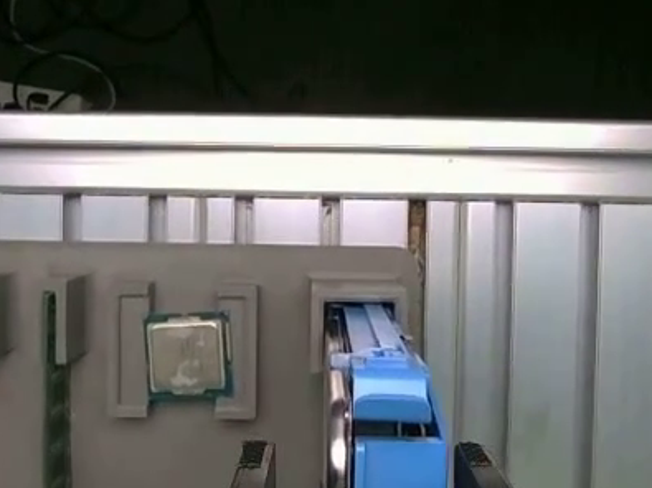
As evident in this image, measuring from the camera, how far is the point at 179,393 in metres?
0.286

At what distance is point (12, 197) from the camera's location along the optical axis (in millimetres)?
299

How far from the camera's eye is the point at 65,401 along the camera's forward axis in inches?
11.38

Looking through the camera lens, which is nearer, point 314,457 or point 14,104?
point 314,457

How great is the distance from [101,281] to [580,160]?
22.4 centimetres

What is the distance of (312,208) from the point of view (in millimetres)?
299

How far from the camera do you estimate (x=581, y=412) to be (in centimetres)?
30.5

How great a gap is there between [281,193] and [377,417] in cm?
17.3

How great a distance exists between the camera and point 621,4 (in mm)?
1103

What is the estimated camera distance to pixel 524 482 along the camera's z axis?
307 millimetres

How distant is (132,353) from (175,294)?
0.103ft

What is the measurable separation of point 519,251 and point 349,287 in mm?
85

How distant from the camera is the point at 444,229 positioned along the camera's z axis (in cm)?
30.0

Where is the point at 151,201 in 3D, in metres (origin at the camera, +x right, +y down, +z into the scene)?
(-0.081, -0.020, 0.301)

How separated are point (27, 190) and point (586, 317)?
0.869ft

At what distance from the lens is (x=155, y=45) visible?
1113 millimetres

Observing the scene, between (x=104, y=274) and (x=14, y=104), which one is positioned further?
(x=14, y=104)

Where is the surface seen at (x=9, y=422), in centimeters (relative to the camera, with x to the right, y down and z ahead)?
(-14.3, 8.1, 29.7)

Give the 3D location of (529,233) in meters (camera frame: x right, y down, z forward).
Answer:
(0.093, -0.005, 0.300)

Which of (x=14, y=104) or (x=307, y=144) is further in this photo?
(x=14, y=104)

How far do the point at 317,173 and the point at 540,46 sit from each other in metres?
0.946
